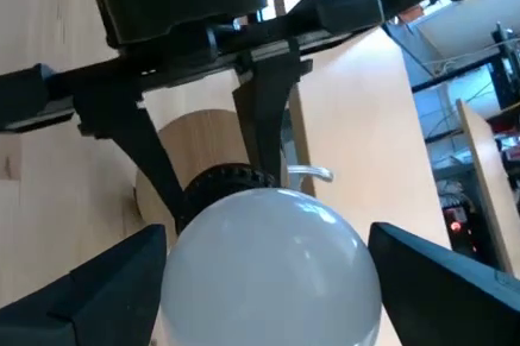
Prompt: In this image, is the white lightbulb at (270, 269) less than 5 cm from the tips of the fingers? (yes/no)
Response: Yes.

